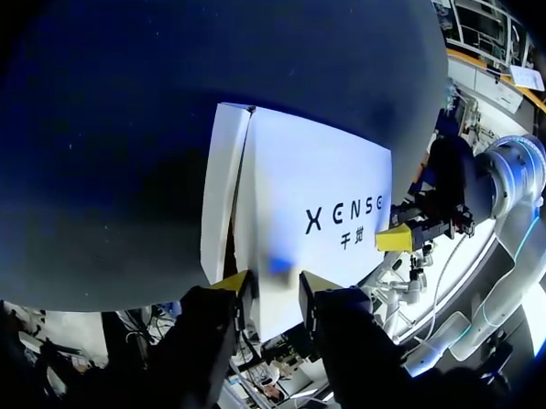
point-to-point distance the surface at column 125, row 189–the surface at column 328, row 94 (inches): 7.1
real distance the surface at column 288, row 130 to the surface at column 434, row 268 (inches): 191.9
depth of the surface at column 288, row 130 (inches): 3.8
the surface at column 170, row 143 camera distance (inches): 4.1
